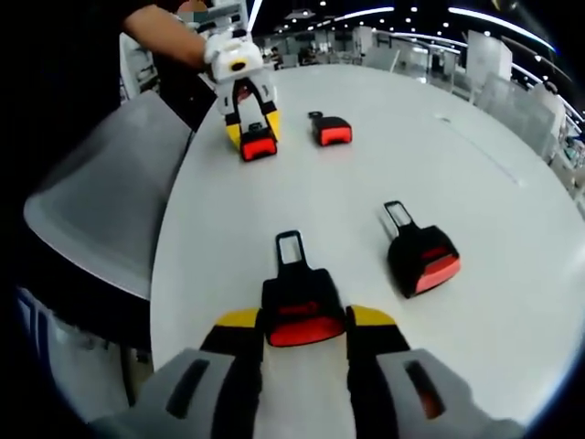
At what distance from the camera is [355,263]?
0.148m

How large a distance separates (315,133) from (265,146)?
7.8 cm

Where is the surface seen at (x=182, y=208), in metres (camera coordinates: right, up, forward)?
(-0.154, 0.021, 0.222)

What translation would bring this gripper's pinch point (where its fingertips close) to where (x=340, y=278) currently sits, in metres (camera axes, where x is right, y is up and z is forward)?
(0.028, 0.020, 0.017)

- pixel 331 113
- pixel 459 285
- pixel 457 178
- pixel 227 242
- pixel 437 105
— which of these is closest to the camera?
pixel 459 285

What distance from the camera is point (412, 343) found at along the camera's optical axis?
0.329ft

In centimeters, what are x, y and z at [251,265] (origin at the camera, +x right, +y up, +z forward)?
(-4.0, -3.5, 15.9)

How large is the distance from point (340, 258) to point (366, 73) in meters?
1.155

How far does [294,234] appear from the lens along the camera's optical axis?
168 millimetres

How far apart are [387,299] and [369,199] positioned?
103 mm

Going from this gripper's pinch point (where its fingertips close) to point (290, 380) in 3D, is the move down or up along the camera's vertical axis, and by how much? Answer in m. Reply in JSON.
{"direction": "down", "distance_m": 0.043}

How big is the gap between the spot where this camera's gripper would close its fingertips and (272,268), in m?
0.046

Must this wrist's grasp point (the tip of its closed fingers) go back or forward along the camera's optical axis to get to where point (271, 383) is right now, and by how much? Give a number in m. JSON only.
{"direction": "back", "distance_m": 0.028}

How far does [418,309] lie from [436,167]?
0.668 ft

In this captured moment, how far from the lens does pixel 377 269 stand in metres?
0.142

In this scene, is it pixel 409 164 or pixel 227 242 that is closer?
pixel 227 242

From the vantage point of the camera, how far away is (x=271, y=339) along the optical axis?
0.328ft

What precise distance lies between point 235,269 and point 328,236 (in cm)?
8.6

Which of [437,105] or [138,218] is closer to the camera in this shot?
[138,218]

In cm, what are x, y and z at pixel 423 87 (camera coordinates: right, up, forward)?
(61.7, 67.6, 62.2)

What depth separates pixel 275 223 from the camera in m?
0.184

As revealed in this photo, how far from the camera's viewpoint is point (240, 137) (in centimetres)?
26.8

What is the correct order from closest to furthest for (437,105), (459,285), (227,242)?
(459,285) < (227,242) < (437,105)

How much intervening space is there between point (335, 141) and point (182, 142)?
35.6 cm

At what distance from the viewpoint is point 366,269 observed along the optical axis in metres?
0.144

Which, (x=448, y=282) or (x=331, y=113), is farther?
(x=331, y=113)

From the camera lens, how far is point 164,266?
0.167 meters
